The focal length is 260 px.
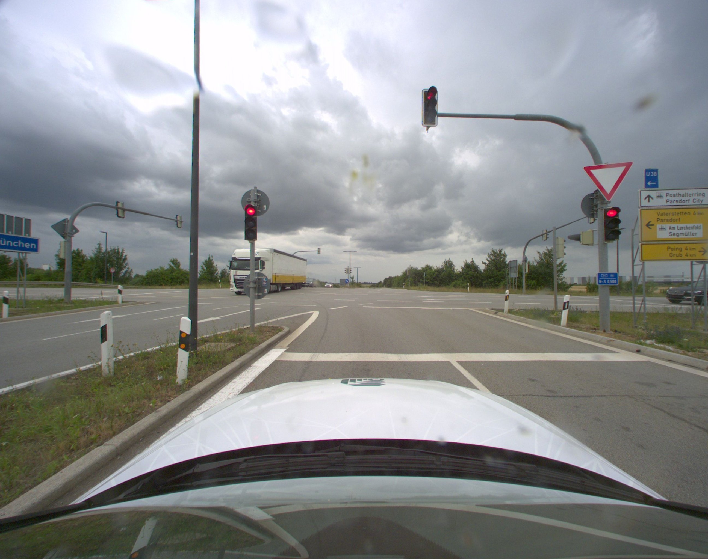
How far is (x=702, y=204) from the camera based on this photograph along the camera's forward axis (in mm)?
8396

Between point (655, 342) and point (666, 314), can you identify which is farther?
point (666, 314)

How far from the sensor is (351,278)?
4856cm

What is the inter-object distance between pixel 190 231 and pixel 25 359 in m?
4.17

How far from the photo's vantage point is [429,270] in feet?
164

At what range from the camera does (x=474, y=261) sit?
44.6 m

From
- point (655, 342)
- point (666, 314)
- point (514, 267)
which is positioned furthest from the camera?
point (514, 267)

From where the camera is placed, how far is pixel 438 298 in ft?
65.6

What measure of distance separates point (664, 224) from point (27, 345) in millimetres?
17822

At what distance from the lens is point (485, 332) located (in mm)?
7467

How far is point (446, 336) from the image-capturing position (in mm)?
6981

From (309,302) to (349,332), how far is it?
8598 millimetres

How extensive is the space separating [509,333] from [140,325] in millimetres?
11454

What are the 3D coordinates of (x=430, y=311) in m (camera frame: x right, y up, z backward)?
(3.30, -1.53, -12.24)

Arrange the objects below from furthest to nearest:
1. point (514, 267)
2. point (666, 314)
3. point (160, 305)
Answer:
point (514, 267) > point (160, 305) > point (666, 314)

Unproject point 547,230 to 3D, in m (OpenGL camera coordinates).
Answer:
(18.01, 4.46, -25.28)

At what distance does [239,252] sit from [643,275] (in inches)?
905

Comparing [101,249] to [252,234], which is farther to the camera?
[101,249]

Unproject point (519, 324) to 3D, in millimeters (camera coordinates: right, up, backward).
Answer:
(5265, -1512, -8667)

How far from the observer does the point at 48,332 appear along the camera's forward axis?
7740 mm

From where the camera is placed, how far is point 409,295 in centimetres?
2367

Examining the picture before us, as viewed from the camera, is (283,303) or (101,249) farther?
(101,249)

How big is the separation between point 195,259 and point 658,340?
10187 mm
